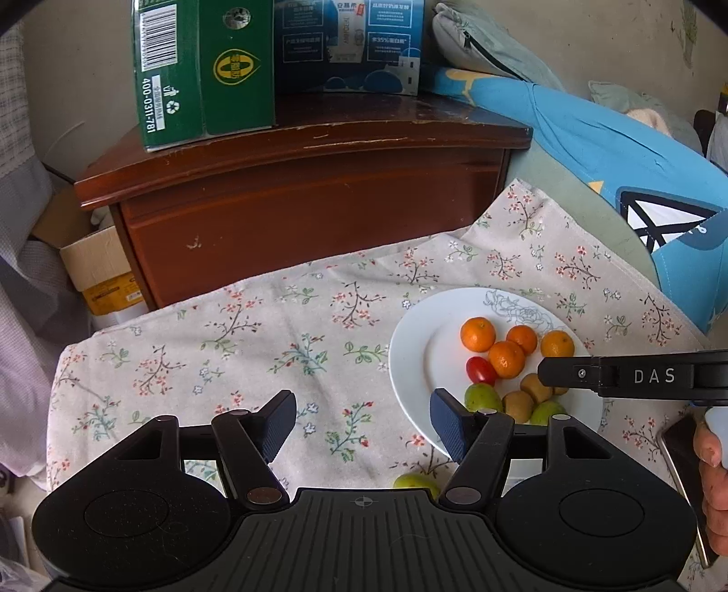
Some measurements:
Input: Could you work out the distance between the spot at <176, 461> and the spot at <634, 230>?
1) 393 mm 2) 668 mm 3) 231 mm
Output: 1) 393 mm
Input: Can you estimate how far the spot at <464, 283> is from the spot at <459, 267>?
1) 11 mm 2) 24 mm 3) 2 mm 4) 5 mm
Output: 2) 24 mm
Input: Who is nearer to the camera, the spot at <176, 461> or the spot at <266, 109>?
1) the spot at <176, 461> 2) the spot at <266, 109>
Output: 1) the spot at <176, 461>
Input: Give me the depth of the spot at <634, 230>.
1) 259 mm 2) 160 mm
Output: 1) 259 mm
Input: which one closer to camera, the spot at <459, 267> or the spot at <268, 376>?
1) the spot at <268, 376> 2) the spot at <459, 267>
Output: 1) the spot at <268, 376>
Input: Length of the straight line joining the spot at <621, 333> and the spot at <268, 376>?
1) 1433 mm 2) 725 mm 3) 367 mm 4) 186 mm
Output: 3) 367 mm
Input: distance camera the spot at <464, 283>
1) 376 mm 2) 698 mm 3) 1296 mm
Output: 1) 376 mm
